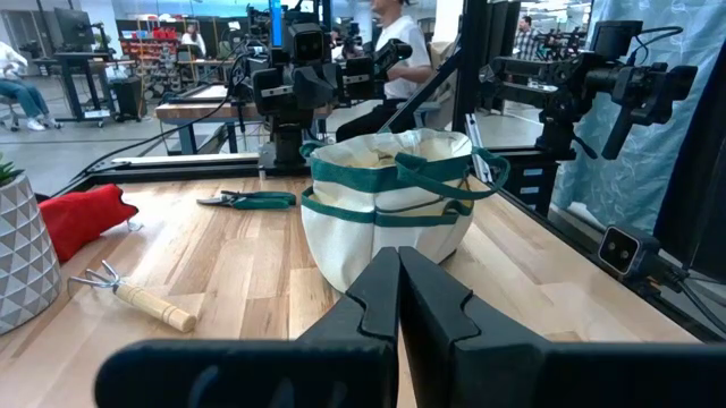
Query: i need the depth for the point at (378, 58)
A) 59.9 centimeters
B) 126.4 centimeters
Result: A
Query: What's the camera's distance to the point at (211, 213)?
A) 116.9 centimeters
B) 58.1 centimeters
Result: B
Query: Can you tell me which is farther away, the point at (280, 206) or the point at (26, 227)?
A) the point at (280, 206)
B) the point at (26, 227)
Result: A
